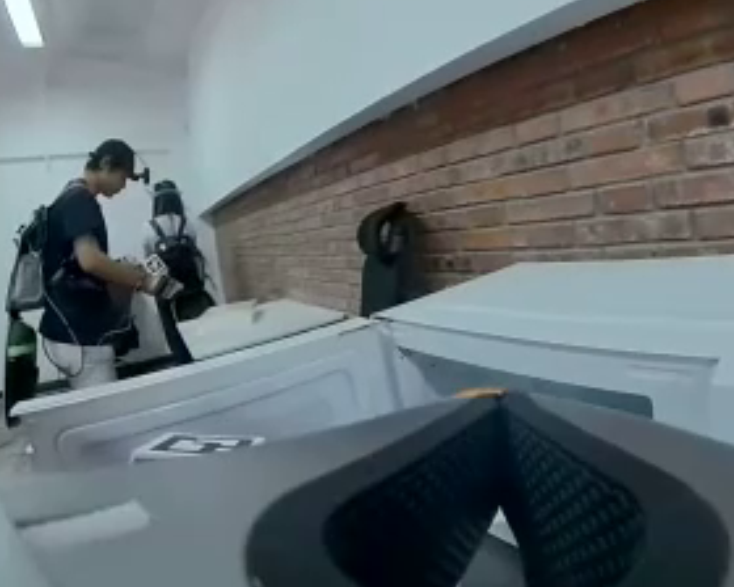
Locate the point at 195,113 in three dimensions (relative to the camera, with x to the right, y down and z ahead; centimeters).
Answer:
(-176.9, -164.2, 371.8)

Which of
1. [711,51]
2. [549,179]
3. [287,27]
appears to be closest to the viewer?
[711,51]

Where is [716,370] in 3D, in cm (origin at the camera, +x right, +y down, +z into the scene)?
(17.1, 5.0, 15.2)

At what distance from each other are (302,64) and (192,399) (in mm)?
1354

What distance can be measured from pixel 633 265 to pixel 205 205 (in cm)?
387.4

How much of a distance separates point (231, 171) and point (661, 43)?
253.7 cm

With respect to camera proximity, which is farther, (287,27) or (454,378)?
(287,27)

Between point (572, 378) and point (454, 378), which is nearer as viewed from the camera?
point (572, 378)

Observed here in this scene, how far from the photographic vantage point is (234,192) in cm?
269.4

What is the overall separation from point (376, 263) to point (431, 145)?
0.391 meters

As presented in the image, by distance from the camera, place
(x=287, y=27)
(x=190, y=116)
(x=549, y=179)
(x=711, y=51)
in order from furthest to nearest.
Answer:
(x=190, y=116), (x=287, y=27), (x=549, y=179), (x=711, y=51)

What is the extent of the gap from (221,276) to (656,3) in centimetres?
459.8

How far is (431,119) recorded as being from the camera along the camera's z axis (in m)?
1.011

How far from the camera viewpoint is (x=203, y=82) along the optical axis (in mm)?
3211

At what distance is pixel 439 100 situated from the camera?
3.164ft

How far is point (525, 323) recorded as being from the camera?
30.8 cm

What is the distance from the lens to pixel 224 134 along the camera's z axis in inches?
103.94

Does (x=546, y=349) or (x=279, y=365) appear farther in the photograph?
(x=279, y=365)

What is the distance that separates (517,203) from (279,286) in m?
1.957

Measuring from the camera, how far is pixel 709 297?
0.234 metres

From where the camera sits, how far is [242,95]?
2.118m

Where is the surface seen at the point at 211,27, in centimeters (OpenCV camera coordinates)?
(-139.0, -199.8, 280.7)

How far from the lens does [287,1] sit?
142.1 cm
